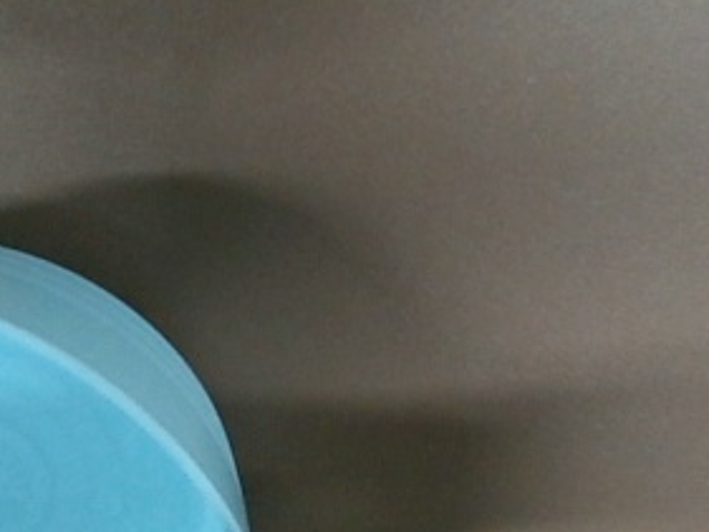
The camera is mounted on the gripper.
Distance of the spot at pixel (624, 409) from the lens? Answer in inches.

6.9 inches

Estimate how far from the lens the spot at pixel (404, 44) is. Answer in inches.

6.0 inches

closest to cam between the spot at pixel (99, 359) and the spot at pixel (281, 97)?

The spot at pixel (99, 359)

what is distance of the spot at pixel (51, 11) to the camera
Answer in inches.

6.0 inches

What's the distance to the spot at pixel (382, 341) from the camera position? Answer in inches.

6.8 inches

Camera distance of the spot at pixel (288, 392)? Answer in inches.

6.9 inches

